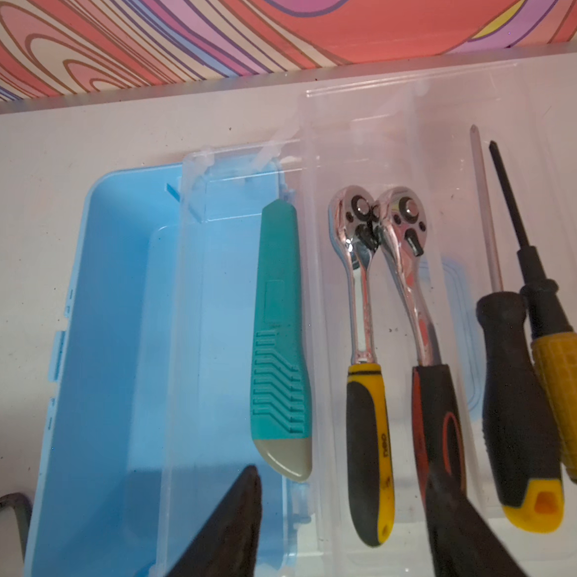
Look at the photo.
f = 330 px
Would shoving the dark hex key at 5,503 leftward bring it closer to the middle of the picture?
No
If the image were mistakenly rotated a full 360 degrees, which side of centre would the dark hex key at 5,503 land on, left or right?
Left
